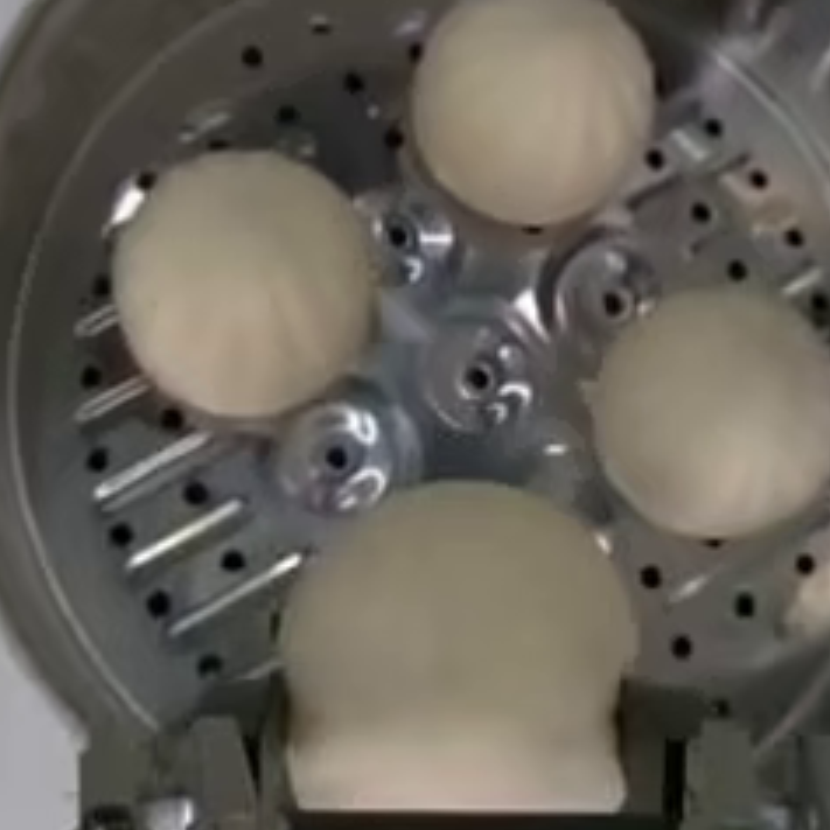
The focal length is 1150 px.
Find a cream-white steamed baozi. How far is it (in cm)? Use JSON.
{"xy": [246, 260], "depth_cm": 31.0}
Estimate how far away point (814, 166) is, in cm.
35.9
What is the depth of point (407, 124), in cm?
37.5
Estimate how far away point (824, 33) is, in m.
0.332
